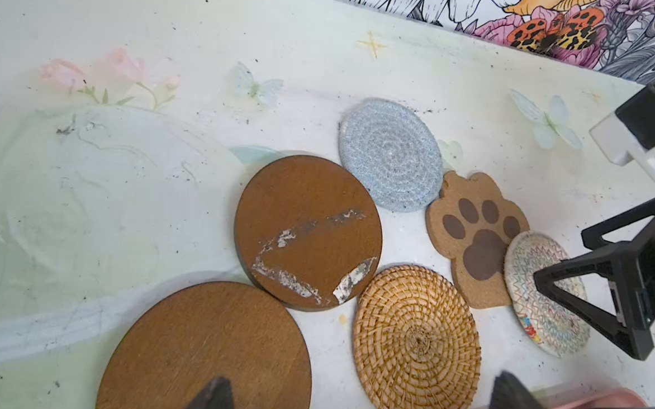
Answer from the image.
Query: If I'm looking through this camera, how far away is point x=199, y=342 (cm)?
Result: 22.6cm
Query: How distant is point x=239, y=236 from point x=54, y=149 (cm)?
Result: 12.1cm
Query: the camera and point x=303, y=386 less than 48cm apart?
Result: yes
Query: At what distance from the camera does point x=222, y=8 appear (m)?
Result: 0.342m
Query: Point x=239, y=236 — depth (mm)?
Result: 254mm
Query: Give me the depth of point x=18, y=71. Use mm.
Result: 260mm
